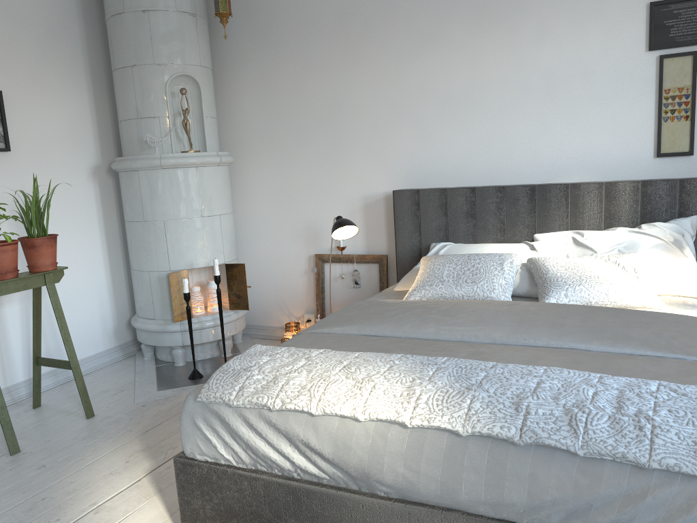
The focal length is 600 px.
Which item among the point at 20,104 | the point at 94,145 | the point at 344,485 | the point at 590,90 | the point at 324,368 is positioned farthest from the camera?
the point at 94,145

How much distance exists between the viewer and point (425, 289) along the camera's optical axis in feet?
9.43

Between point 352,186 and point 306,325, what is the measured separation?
103 centimetres

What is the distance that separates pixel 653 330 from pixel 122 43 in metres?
3.26

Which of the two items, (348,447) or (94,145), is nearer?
(348,447)

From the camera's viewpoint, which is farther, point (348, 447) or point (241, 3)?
point (241, 3)

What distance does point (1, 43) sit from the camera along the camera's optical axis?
3360 mm

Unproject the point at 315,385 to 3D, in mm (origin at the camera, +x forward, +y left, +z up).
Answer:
(1771, 97, -332)

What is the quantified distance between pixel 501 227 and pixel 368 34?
1.44 meters

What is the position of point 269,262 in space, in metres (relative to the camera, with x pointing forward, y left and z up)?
(4.32, 0.56, 0.07)

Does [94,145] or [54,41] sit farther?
[94,145]

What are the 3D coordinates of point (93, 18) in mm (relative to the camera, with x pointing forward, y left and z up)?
(3911, 1652, 1649)

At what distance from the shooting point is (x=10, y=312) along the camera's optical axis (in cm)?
345

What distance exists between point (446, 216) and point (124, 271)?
88.7 inches

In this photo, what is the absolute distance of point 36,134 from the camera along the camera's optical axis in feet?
11.7

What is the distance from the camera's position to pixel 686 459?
1297mm

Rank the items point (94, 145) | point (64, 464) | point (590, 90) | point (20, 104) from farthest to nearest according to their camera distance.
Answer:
1. point (94, 145)
2. point (20, 104)
3. point (590, 90)
4. point (64, 464)

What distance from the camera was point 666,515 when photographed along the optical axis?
1.32 m

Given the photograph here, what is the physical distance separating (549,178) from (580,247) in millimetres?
495

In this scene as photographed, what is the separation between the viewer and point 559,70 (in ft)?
10.7

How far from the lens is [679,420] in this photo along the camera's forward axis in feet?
4.57

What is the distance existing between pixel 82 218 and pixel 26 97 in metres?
0.79

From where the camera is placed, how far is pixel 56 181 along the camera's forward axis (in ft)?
12.1
